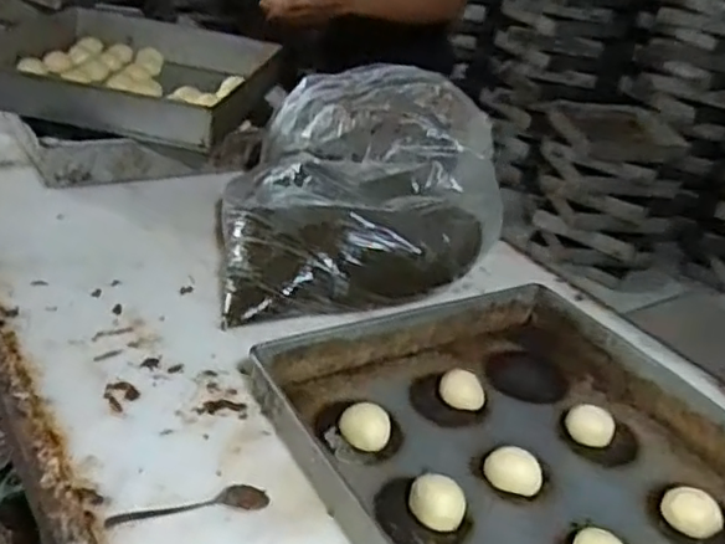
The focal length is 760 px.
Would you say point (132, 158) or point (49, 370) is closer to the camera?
point (49, 370)

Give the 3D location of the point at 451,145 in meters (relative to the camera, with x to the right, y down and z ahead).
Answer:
(0.109, -0.154, 0.929)

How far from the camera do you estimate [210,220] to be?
1.080 metres

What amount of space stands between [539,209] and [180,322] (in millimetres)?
2144

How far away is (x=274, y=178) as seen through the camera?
3.243ft

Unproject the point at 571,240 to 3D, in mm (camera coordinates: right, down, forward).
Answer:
(759, -115, 2755)

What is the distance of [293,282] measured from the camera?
886 mm

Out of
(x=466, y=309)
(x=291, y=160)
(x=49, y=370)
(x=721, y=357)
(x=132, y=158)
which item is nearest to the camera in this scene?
(x=49, y=370)

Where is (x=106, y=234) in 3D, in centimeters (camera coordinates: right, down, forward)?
(-33.5, -5.0, 99.4)

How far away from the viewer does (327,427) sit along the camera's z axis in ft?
2.451

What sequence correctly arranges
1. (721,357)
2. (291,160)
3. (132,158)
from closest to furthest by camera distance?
(291,160), (132,158), (721,357)

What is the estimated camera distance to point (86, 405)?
0.729 meters

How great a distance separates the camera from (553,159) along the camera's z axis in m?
2.743

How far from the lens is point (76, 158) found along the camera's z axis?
1.068 m

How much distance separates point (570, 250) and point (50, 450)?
92.18 inches

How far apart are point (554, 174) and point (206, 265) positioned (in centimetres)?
199.6

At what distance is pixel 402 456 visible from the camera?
732 millimetres

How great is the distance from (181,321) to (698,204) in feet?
7.693

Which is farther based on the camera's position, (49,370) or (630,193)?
(630,193)

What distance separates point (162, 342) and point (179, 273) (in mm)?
130

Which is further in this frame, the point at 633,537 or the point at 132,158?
the point at 132,158

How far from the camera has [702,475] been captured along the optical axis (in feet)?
2.483

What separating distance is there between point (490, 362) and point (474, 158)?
0.857 feet
